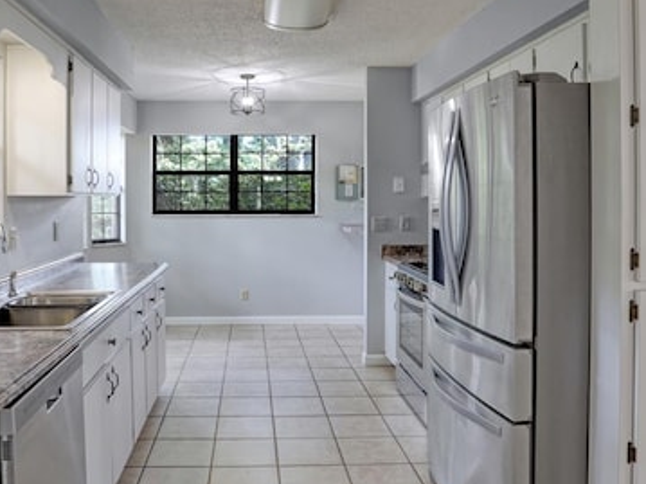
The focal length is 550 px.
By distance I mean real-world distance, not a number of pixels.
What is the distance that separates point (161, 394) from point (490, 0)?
3.35m

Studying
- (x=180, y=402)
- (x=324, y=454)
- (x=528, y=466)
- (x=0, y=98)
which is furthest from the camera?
(x=180, y=402)

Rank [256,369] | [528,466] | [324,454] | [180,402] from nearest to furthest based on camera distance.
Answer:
[528,466] → [324,454] → [180,402] → [256,369]

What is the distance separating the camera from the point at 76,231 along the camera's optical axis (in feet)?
12.3

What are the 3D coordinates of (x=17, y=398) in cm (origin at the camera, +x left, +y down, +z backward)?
(81, 41, -142)

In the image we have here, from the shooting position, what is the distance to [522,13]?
2.67 m

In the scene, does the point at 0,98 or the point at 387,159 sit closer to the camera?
the point at 0,98

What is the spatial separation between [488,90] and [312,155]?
416 centimetres

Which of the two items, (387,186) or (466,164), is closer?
(466,164)

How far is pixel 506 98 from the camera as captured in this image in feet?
6.60

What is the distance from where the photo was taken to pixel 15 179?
2.66 meters

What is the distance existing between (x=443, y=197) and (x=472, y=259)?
397mm

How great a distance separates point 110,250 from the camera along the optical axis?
542 cm

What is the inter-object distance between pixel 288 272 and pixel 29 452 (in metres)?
4.76

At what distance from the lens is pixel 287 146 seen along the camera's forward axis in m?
6.15

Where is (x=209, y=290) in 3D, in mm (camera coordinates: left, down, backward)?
(1291, 536, -6137)

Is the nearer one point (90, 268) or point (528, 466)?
point (528, 466)

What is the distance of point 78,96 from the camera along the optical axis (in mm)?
2863

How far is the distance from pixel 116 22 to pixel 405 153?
8.52 ft

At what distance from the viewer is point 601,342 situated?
1.97 metres

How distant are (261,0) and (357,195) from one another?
3542 mm

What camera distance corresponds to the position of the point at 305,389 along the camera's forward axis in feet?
13.8

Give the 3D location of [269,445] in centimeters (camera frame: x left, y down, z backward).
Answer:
(33, 116, -326)
